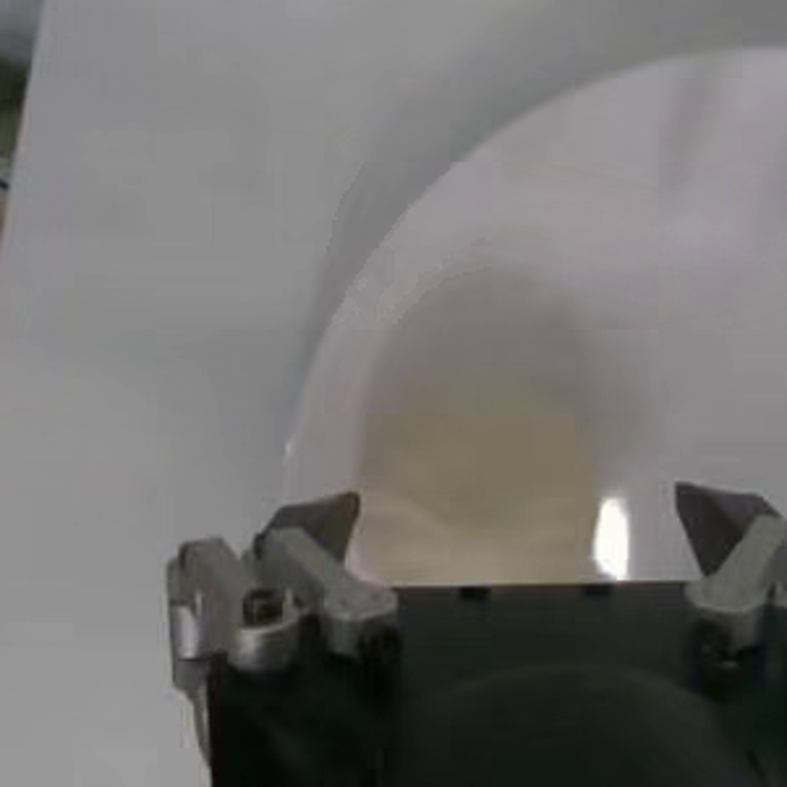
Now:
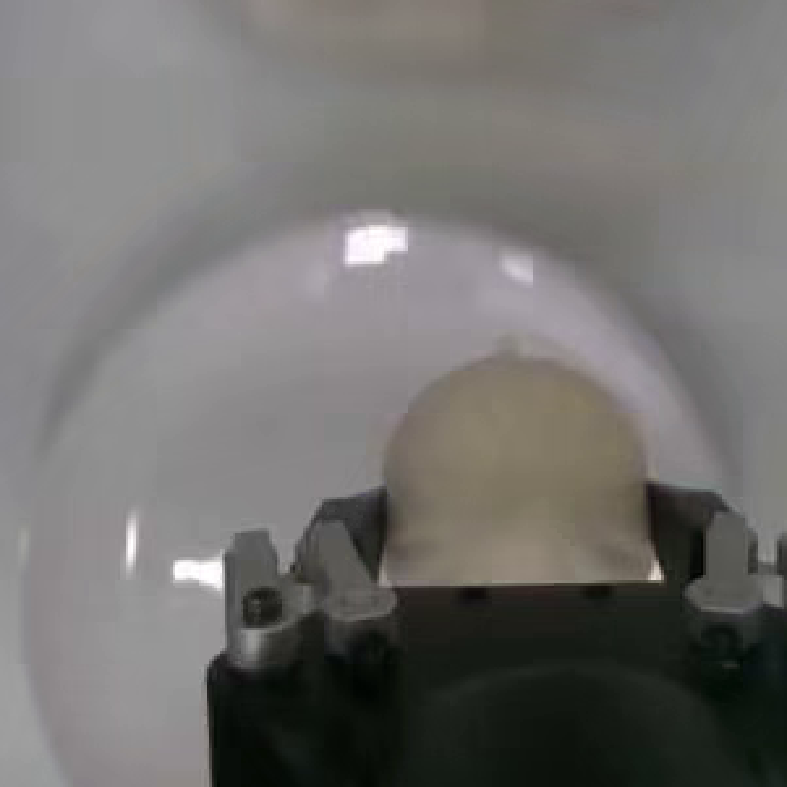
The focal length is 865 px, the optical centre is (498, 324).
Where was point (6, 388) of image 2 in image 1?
[265, 246]
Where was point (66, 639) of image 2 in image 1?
hidden
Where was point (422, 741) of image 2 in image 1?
on the gripper
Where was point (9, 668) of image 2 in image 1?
hidden
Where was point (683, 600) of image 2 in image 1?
on the gripper
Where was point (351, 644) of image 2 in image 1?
on the gripper
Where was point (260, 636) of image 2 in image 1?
on the gripper
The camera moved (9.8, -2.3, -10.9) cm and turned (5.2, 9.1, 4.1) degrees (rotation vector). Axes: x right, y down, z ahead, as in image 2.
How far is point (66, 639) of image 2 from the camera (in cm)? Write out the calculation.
Same point in image 1: hidden, so can't triangulate
Depth by eye ≈ 37.1 cm
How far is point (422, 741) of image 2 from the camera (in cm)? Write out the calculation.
Same point in image 1: it moves with the camera, so can't triangulate
Depth by eye ≈ 12.1 cm
